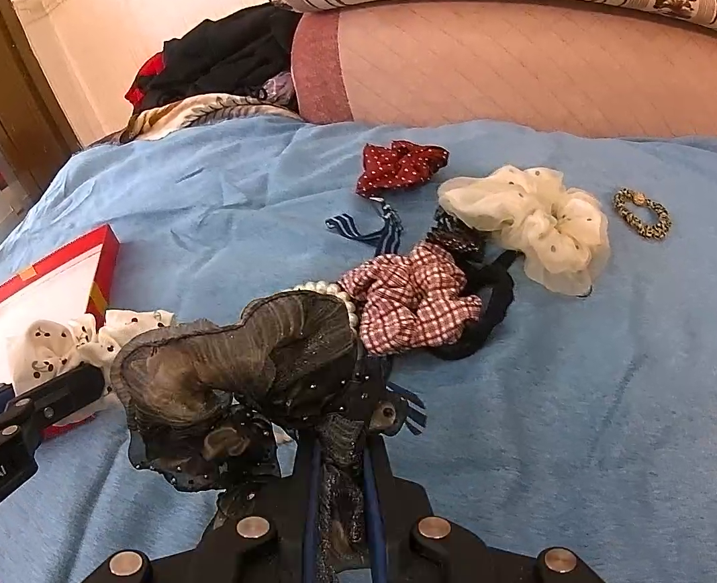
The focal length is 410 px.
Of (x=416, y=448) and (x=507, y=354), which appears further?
(x=507, y=354)

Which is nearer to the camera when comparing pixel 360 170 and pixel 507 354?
pixel 507 354

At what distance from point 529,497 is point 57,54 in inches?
58.01

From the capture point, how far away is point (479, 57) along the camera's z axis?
1.519 feet

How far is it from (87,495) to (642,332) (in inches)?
15.16

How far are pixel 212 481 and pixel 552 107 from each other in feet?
1.83

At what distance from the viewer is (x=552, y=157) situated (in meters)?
0.39

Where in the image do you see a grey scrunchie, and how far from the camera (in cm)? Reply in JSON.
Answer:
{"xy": [235, 374], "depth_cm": 11.0}

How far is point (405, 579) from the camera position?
0.06 metres

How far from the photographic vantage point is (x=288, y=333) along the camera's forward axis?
11.8 centimetres

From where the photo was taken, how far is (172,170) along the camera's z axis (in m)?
0.54

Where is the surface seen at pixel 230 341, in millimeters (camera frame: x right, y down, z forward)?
(-36, 14, 112)

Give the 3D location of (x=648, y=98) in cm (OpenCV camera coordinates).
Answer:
(38.3, -26.8, 40.3)

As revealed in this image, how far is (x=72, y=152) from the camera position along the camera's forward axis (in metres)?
1.01

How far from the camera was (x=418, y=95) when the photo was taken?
519 millimetres

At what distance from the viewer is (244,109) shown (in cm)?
60.7

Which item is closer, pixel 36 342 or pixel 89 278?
pixel 36 342

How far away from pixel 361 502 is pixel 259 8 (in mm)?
856
